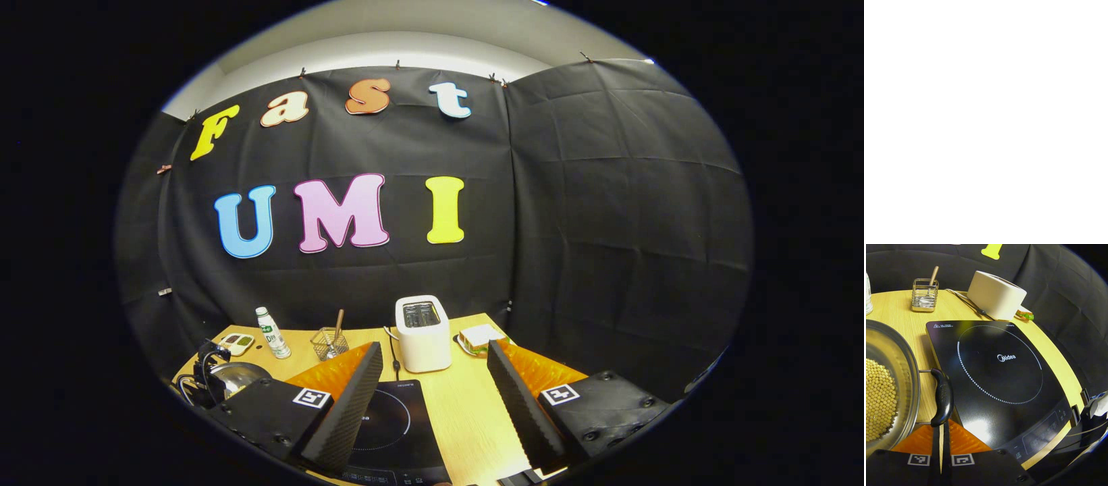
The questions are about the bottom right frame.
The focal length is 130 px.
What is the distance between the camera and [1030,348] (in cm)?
31.2

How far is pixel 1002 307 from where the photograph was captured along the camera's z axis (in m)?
0.387

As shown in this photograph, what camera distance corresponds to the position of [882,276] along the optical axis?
0.921 feet

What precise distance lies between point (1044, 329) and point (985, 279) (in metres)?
0.895

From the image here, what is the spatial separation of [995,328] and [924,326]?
0.180 metres

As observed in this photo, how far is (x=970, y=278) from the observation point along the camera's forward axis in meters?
0.548

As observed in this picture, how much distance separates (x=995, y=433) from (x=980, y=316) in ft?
1.294

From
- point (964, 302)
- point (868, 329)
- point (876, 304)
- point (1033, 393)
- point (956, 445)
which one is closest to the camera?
point (956, 445)

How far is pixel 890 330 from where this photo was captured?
0.481 ft

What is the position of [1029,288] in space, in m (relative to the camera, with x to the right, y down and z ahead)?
(0.400, -0.630, 0.785)

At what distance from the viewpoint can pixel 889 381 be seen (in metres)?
0.157

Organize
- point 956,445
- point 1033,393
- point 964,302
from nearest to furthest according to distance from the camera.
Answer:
point 956,445 < point 1033,393 < point 964,302

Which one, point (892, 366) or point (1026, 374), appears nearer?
point (892, 366)

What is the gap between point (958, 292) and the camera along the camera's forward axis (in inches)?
20.81

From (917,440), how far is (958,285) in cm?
73.4

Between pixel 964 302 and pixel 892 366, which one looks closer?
pixel 892 366

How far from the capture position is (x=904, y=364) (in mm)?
152

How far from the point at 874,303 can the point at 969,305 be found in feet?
1.203

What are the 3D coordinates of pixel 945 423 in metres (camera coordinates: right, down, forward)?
(-0.038, 0.069, 0.115)

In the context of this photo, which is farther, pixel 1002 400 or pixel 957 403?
pixel 1002 400

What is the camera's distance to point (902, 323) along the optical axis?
261mm

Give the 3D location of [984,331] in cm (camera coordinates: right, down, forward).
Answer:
(-0.3, -8.4, 27.6)

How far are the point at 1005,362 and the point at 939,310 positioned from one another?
0.292 meters
